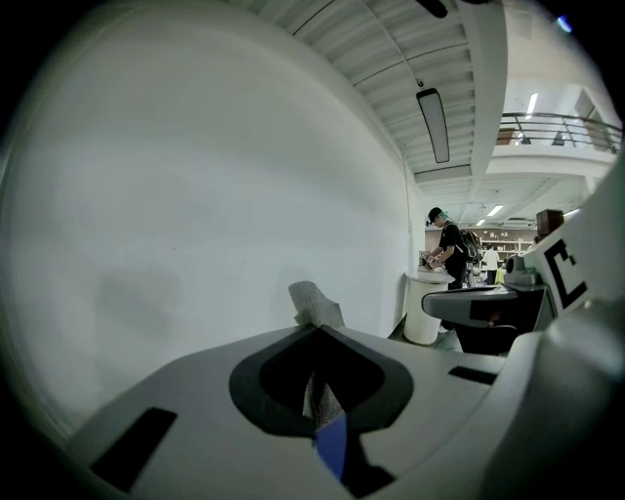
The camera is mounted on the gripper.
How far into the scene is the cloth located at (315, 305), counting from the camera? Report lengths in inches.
That's 4.5 inches.
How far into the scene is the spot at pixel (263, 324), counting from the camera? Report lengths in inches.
That's 18.7 inches.
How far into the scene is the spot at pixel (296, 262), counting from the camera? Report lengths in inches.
That's 22.6 inches.
